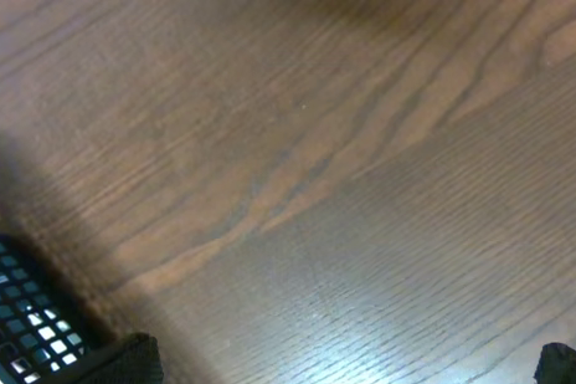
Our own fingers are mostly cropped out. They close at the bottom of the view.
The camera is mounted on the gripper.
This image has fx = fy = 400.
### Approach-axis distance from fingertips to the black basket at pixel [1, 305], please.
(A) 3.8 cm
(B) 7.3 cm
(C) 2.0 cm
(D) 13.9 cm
D

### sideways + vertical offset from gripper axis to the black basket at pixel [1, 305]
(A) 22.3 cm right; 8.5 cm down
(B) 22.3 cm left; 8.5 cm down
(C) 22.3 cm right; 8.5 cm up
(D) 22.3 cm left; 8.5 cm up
B

